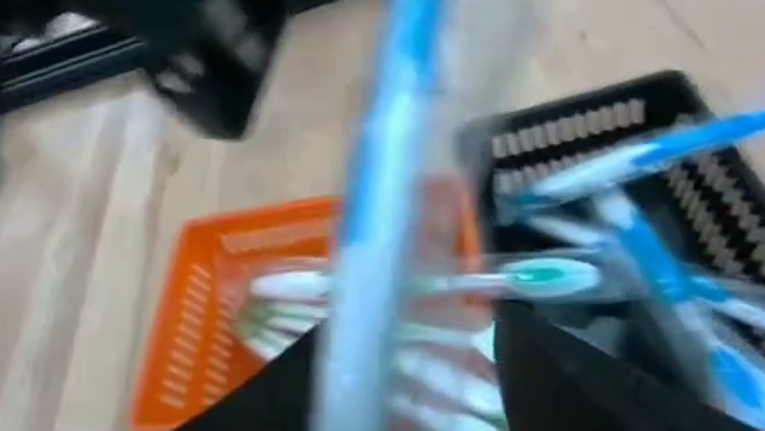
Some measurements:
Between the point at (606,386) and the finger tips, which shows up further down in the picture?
The point at (606,386)
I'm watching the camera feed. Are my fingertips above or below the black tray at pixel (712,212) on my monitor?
Below
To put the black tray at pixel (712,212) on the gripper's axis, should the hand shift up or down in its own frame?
Down
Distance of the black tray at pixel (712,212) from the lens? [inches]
Approximately 9.6 in
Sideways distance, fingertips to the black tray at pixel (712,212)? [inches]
Right 5.5 in
